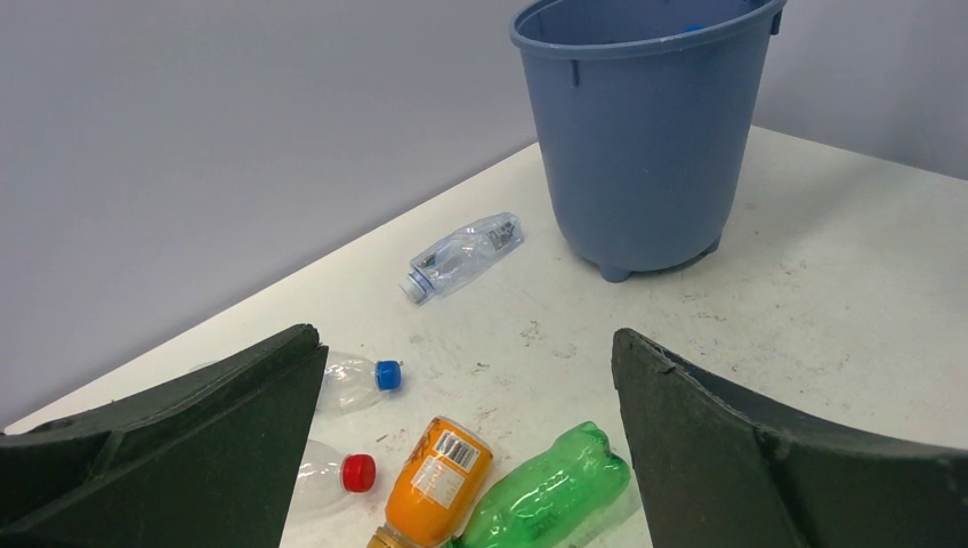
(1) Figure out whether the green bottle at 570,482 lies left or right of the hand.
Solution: Right.
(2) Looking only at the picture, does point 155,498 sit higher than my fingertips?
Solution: No.
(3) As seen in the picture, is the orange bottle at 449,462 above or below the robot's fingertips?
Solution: The orange bottle at 449,462 appears below the robot's fingertips in the picture.
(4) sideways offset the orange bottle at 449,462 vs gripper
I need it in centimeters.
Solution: 2 centimeters to the left, more or less.
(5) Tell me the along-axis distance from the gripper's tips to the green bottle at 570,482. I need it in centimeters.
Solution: 4 centimeters more.
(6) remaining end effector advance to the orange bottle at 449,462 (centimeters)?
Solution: That'd be 5 centimeters.
